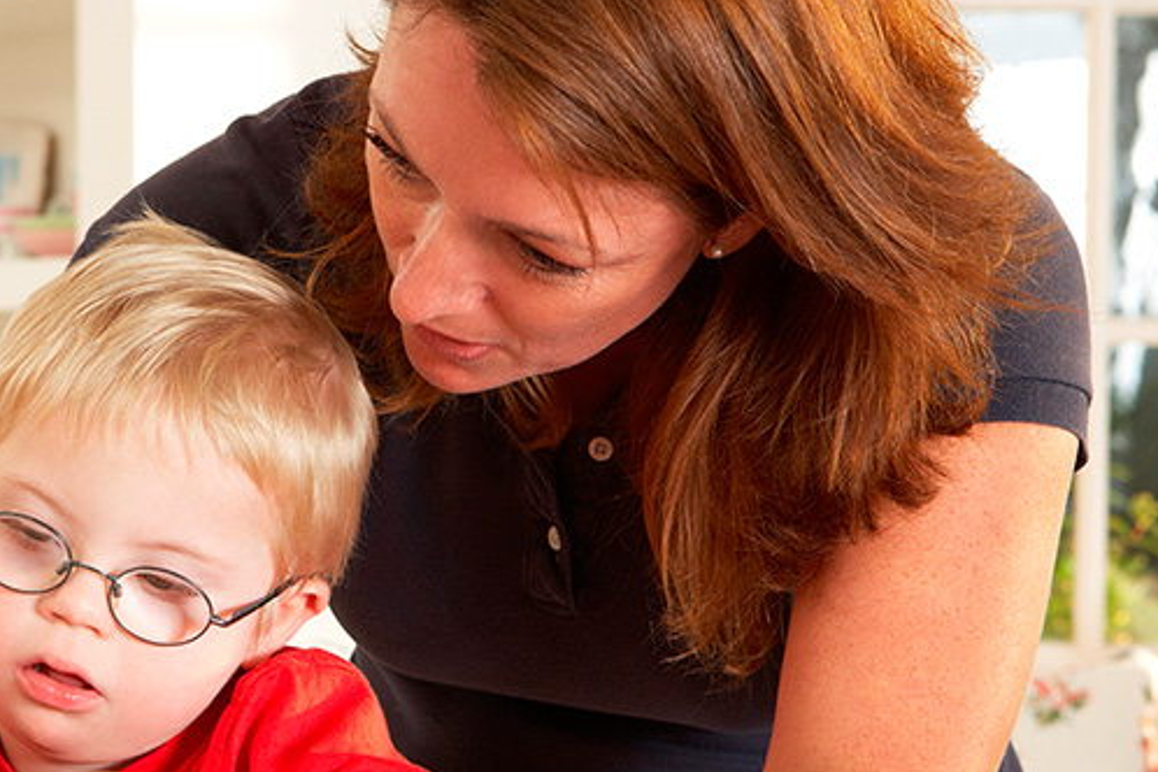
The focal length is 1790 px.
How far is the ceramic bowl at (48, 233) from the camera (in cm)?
266.7
